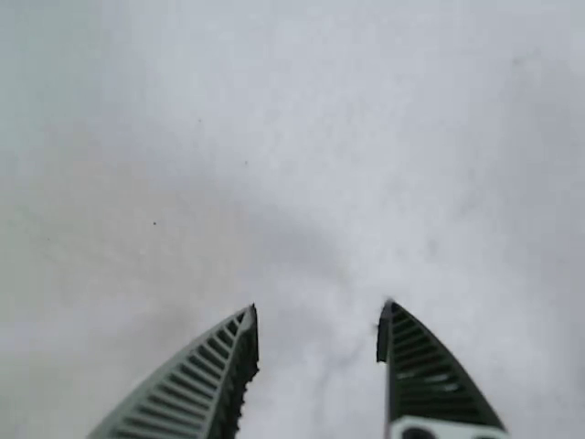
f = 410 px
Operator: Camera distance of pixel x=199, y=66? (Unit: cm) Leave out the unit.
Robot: 14.4
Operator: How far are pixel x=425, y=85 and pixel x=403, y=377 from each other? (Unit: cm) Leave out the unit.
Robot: 10.5
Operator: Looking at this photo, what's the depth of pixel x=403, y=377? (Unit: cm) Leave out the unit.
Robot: 9.2
